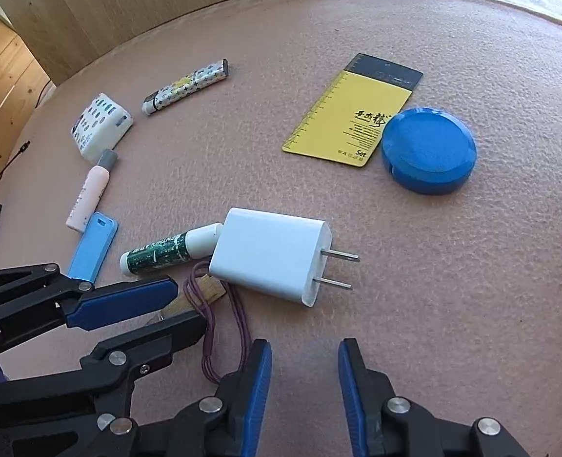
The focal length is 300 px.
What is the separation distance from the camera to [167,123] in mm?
221

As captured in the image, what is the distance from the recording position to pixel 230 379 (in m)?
0.09

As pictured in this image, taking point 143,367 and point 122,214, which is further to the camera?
point 122,214

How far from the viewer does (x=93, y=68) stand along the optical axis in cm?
38.1

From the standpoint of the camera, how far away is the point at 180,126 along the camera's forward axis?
0.699 feet

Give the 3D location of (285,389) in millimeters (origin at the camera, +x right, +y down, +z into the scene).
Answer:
(1, 72, 122)

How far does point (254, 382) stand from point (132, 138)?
0.23 m

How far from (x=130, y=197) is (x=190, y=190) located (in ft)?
0.19

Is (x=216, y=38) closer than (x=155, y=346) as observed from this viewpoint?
No

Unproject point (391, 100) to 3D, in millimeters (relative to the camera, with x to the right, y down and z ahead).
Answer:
(63, -79, 161)

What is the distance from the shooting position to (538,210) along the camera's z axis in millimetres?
112

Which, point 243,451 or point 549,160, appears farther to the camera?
point 549,160

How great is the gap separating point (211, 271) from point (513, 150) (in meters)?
0.17

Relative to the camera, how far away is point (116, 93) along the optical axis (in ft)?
0.95

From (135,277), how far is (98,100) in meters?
0.19

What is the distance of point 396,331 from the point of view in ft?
0.38

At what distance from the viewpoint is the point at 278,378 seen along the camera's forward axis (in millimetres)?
125
